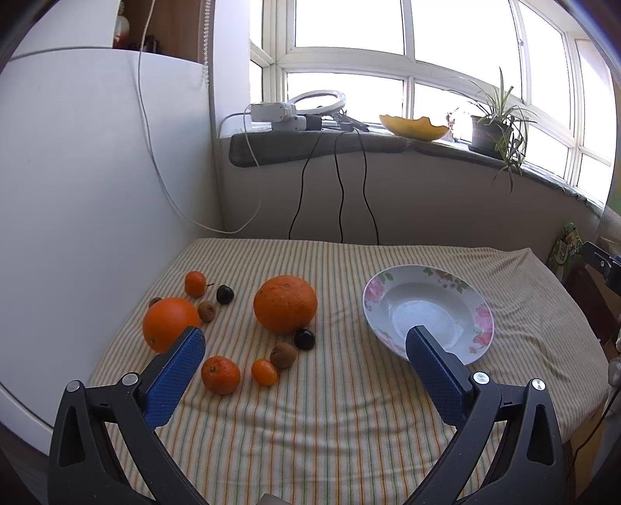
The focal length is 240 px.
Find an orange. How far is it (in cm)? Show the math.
Location: (285, 302)
Edges: (256, 316), (314, 291)
Size in pixels = sqrt((314 - 256)^2 + (316 - 291)^2) = 63 px
Physical size ≈ 7.2 cm
Distance = focal length * physical size / size in pixels = 240 * 7.2 / 63 = 27.4 cm
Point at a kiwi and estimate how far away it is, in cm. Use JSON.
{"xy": [283, 355], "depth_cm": 22.4}
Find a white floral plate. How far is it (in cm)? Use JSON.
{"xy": [404, 297], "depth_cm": 31.0}
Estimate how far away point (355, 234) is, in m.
0.598
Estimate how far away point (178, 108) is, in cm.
34.9
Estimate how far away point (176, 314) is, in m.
0.226
